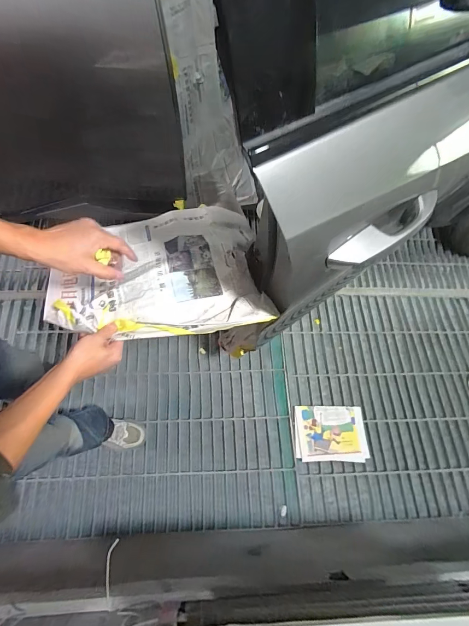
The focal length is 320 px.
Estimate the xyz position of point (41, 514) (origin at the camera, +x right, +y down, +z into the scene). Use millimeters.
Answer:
(-674, 694, 1153)

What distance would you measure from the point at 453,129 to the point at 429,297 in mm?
998

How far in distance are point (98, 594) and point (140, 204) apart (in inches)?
43.19

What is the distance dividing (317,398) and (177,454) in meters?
0.60

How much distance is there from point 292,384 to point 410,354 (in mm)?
560

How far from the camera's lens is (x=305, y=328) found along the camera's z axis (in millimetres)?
1470

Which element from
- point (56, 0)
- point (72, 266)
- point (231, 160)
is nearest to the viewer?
point (72, 266)

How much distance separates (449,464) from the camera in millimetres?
1359

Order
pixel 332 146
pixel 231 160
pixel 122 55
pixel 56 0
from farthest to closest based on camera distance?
pixel 231 160 → pixel 332 146 → pixel 122 55 → pixel 56 0

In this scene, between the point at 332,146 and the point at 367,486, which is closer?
the point at 332,146

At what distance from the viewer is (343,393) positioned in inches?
55.19

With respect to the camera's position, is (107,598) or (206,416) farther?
(206,416)

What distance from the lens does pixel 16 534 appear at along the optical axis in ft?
3.65

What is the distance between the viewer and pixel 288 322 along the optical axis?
2.941 ft

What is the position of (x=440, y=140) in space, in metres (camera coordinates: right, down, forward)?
(0.523, -0.443, 0.820)

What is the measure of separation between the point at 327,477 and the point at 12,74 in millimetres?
1600

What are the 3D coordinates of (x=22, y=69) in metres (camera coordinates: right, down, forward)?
(-0.518, -0.593, 0.712)

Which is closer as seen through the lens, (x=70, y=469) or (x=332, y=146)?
(x=332, y=146)

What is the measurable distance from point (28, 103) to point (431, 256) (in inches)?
72.57

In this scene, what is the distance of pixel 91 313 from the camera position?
1.781 ft

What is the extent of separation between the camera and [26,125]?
83.7 centimetres

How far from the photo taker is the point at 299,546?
1090 mm

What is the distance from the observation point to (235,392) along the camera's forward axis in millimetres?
1364
